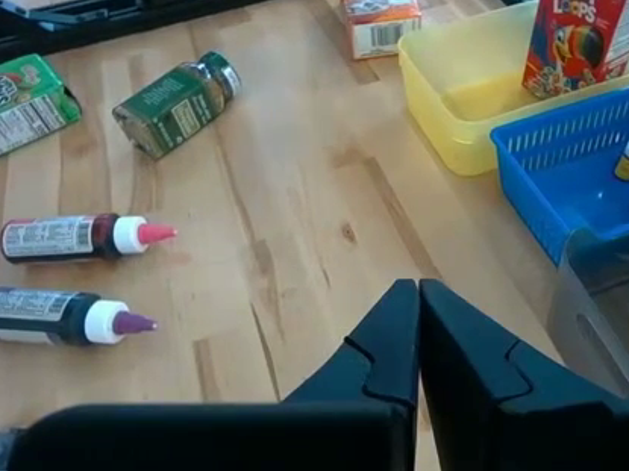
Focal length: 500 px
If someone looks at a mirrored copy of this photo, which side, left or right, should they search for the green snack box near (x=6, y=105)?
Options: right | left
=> right
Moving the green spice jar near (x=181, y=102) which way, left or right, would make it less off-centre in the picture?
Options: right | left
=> right
